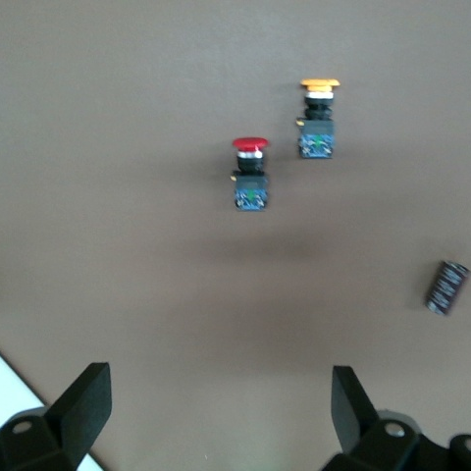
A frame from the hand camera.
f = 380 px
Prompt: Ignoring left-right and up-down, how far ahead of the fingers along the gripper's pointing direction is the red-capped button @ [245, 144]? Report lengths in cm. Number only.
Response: 25.8

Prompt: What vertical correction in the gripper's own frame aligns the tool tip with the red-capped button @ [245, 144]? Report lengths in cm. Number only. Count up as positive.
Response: 12.9

